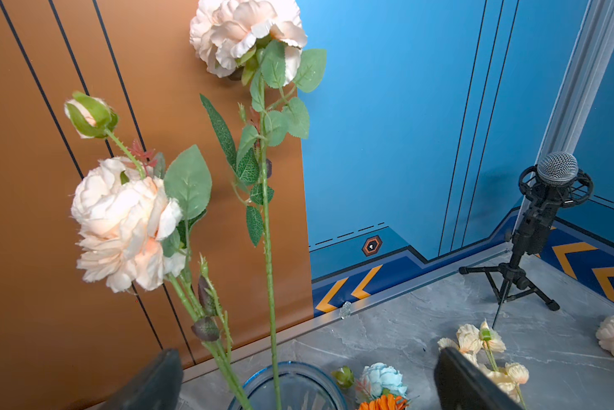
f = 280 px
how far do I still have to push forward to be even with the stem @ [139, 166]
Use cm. 12.6 cm
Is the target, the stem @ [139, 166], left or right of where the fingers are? left
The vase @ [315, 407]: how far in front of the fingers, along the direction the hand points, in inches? 3.1 in
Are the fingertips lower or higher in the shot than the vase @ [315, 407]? higher
